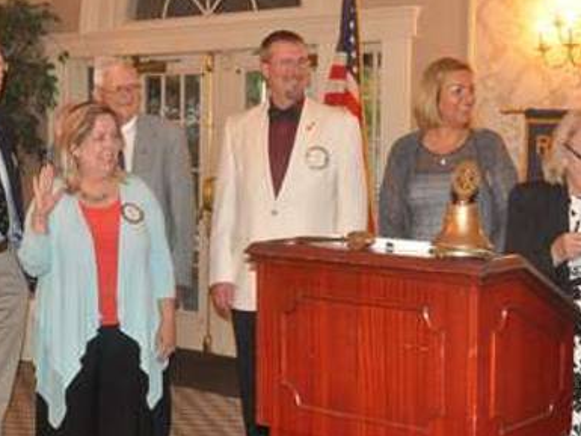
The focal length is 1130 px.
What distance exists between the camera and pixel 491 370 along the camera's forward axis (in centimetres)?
213

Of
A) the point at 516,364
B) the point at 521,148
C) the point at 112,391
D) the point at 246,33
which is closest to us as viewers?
the point at 516,364

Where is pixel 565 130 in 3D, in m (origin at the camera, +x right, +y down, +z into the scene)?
(0.73, -0.23, 3.07)

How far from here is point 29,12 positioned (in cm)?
830

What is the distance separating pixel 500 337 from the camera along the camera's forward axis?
217cm

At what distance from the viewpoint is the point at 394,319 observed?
2166 millimetres

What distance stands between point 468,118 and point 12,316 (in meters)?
1.72

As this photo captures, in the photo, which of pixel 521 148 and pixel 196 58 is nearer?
pixel 521 148

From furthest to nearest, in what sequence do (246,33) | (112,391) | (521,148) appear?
(246,33), (521,148), (112,391)

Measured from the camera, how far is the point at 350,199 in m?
3.88

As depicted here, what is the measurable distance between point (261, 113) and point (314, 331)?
1812mm

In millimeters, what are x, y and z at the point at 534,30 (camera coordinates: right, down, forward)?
(1251, -960, 5881)

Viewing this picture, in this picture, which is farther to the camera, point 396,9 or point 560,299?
point 396,9

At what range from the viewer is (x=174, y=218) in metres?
4.34

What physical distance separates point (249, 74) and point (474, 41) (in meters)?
1.88

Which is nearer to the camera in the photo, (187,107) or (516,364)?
(516,364)

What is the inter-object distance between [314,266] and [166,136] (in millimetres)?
2113

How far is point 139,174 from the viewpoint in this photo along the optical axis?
425cm

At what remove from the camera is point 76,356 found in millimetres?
3350

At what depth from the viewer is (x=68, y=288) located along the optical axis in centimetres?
335

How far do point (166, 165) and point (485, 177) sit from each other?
120 cm

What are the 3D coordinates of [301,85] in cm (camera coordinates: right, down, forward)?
(4, -46, 390)
